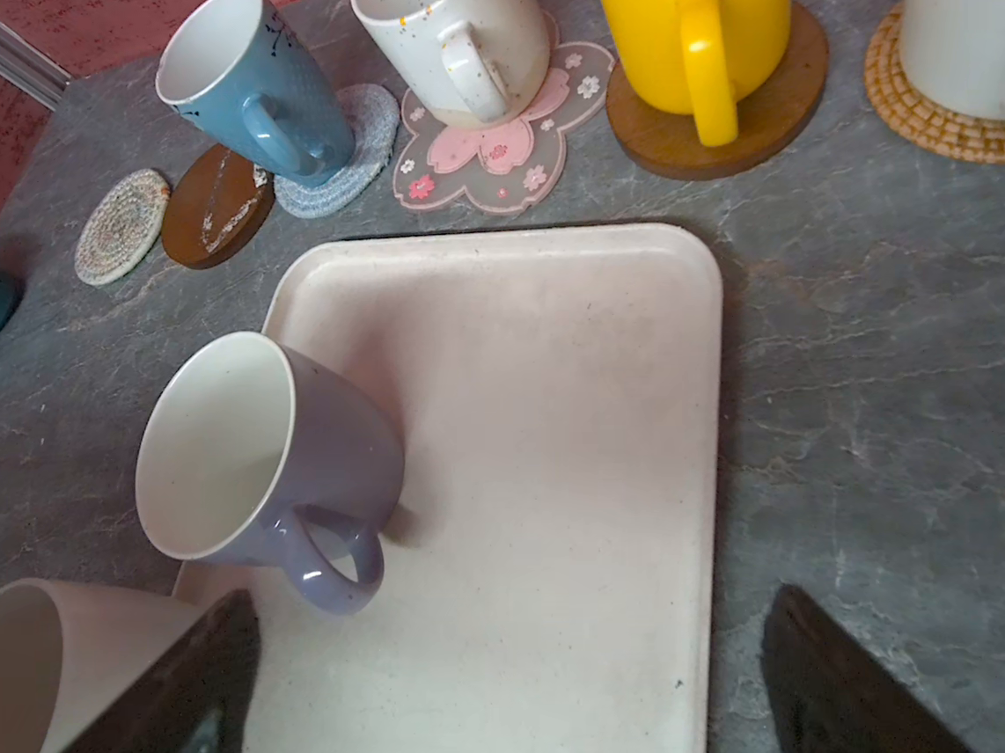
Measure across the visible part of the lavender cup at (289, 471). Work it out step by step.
Real span ≈ 11.6 cm
Edge pixels: (147, 422), (393, 508)
Span in pixels = √((393 − 147)² + (508 − 422)²) = 261 px
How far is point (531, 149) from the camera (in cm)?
35.4
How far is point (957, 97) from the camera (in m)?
0.242
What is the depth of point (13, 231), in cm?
60.9
